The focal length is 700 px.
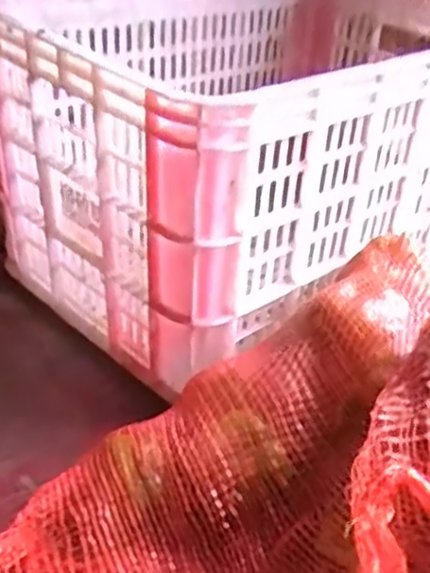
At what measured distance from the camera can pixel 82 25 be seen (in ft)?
2.513

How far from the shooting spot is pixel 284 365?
540 mm

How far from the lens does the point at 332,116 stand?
588mm

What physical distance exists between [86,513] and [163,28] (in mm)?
566

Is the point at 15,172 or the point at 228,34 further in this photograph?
the point at 228,34

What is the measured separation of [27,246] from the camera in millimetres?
784

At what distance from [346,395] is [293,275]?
17.8 centimetres

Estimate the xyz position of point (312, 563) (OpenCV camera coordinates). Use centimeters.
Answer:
(6.5, 18.5, 45.3)

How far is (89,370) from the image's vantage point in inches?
27.54

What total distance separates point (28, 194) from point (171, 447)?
13.36 inches

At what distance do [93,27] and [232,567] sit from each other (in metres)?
0.571

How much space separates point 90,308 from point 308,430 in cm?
32.6

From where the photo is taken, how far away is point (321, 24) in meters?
0.943

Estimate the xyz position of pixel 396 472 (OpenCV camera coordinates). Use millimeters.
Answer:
(103, 106, 387)

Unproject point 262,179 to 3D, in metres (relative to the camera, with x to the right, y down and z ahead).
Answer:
(0.038, -0.084, 0.568)

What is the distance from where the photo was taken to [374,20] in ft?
3.062

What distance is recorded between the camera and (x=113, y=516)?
0.493 meters

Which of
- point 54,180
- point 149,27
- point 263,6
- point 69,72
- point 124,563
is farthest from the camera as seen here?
point 263,6

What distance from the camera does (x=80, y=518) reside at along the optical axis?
48.9 centimetres

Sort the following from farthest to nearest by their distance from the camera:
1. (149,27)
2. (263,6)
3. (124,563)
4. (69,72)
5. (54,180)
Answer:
(263,6) > (149,27) > (54,180) > (69,72) > (124,563)

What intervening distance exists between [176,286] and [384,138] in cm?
24.5

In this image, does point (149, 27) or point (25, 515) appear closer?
point (25, 515)

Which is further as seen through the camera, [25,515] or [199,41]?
[199,41]
